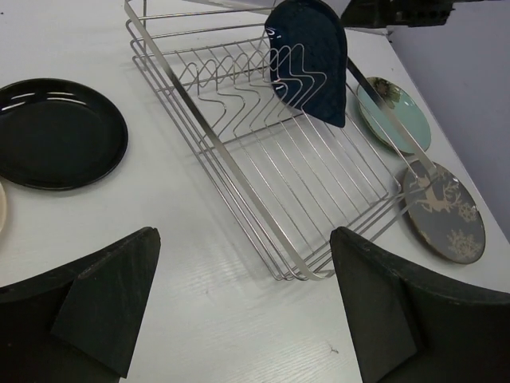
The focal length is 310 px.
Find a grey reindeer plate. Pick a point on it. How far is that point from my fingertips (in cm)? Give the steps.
Where the fingertips would meet: pixel (245, 230), depth ~ 14.9 cm
Grey reindeer plate: pixel (445, 217), depth ~ 60.6 cm
Forward = object depth - fingertip depth = 60.6 - 14.9 = 45.7 cm
Right of the fingertips ~ 37.4 cm
Down from the fingertips ~ 2.6 cm
Distance = sqrt(forward**2 + right**2 + down**2) = sqrt(45.7**2 + 37.4**2 + 2.6**2) = 59.1 cm
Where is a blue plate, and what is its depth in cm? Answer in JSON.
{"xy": [305, 32], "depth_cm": 47.6}
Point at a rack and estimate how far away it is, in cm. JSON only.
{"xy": [296, 177], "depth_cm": 49.5}
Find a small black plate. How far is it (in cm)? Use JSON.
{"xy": [64, 133], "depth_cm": 36.6}
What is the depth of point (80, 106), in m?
0.388
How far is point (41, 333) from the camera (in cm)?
7.0
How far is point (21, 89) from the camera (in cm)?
35.9
